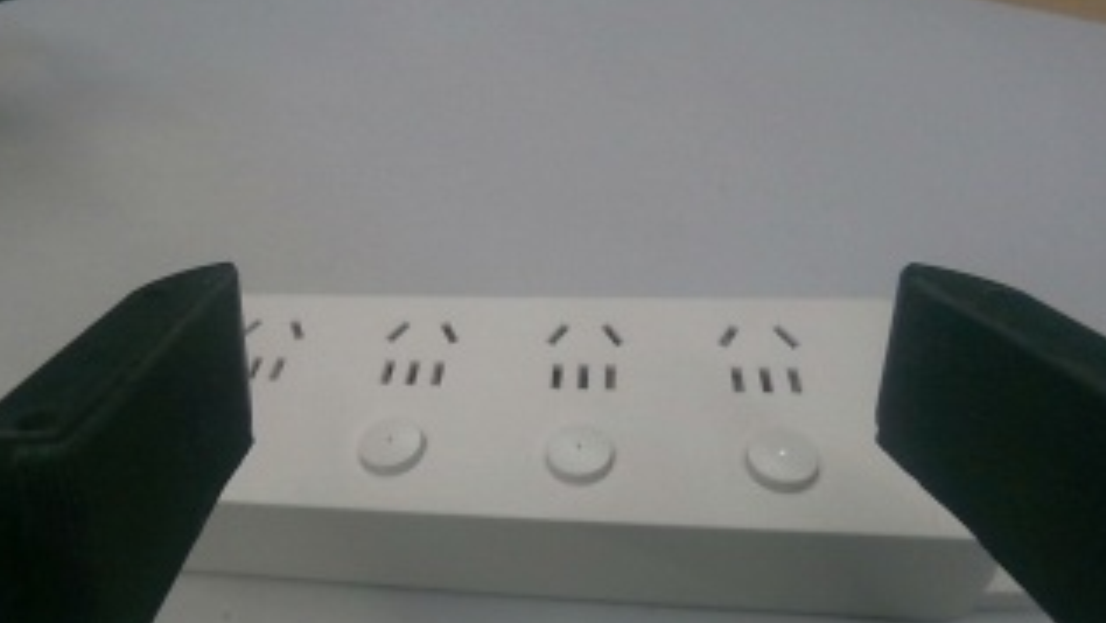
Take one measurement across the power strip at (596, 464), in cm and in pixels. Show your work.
Physical size ≈ 7.1 cm
Edge pixels: (589, 595), (607, 302)
Size in the image = √((607 − 589)² + (595 − 302)²) = 294 px
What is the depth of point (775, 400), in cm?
17.1
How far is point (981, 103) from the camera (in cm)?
32.3
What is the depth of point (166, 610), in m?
0.179
